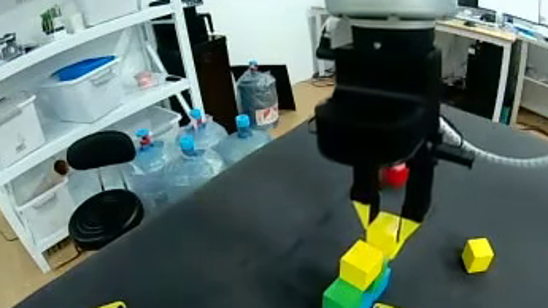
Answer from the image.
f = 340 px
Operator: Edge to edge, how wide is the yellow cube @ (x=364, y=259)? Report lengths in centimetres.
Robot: 4.3 centimetres
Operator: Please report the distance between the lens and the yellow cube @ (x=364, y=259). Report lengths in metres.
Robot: 0.290 metres
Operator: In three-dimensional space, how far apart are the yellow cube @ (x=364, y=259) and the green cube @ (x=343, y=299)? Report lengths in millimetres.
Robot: 42 millimetres
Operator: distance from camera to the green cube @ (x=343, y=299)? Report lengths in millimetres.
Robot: 291 millimetres
